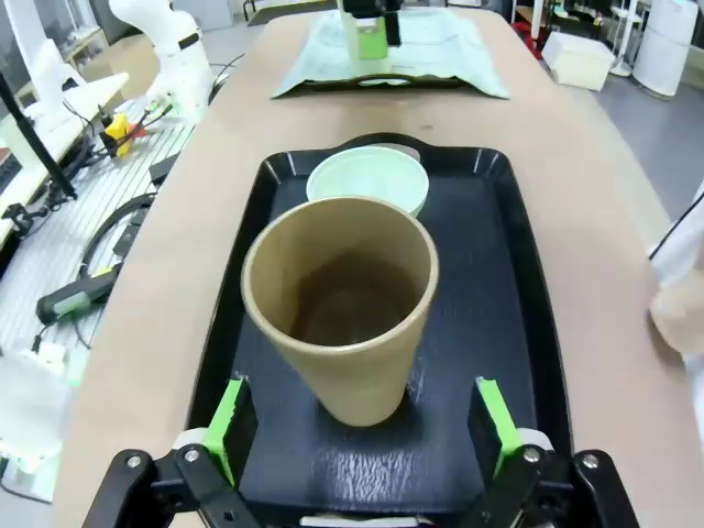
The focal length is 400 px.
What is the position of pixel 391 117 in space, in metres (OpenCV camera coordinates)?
(0.048, -0.220, 0.532)

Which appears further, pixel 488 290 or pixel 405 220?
pixel 488 290

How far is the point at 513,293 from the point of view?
1.134 ft

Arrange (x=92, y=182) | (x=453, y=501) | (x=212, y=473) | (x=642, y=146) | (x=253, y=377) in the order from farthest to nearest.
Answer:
(x=642, y=146)
(x=92, y=182)
(x=253, y=377)
(x=453, y=501)
(x=212, y=473)

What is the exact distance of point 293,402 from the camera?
0.303 meters

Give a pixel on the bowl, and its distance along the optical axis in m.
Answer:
(370,182), 0.382 m

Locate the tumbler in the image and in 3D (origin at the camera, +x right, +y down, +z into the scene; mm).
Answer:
(340, 318), at (-11, 30, 260)

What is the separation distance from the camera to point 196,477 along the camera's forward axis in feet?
0.279

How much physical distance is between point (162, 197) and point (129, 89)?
2.533 meters

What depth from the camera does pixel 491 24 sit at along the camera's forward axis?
765 millimetres

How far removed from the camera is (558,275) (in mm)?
353

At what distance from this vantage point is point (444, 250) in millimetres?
380

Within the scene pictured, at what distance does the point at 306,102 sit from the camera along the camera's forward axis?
576 millimetres

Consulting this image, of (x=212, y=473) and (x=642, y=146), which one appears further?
(x=642, y=146)

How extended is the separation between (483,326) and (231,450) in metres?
0.265

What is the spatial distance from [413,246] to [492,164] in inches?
11.56

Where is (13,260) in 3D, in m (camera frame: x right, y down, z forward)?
(-0.769, -0.030, 0.655)

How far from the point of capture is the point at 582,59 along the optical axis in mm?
2024

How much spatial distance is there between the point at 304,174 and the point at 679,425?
1.567ft
